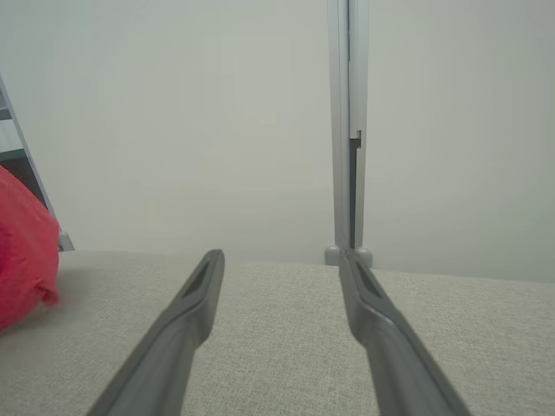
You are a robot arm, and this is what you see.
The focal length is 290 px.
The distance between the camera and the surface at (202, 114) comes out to 67.0 cm.
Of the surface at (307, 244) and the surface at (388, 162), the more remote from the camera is the surface at (307, 244).
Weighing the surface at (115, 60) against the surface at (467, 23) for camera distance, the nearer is the surface at (467, 23).
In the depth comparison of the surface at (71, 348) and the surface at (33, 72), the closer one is the surface at (71, 348).
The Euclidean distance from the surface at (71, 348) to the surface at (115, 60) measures 68.2 cm.
